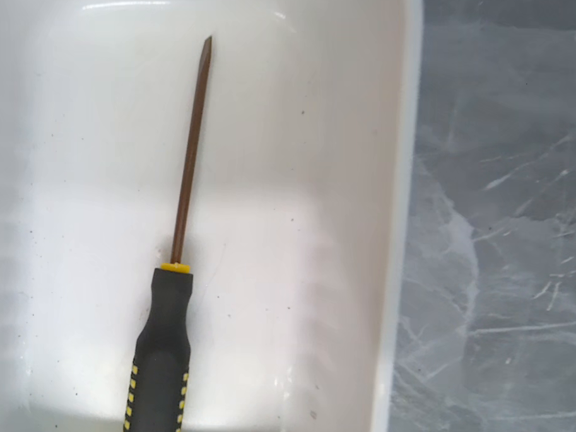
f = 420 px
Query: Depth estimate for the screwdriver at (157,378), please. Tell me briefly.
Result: Maybe 16.6 centimeters.
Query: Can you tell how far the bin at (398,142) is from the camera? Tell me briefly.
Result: Somewhere near 14.8 centimeters.
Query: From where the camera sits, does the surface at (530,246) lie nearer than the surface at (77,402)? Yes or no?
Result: No
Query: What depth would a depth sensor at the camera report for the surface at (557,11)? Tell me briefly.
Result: 23.4 centimeters from the camera.
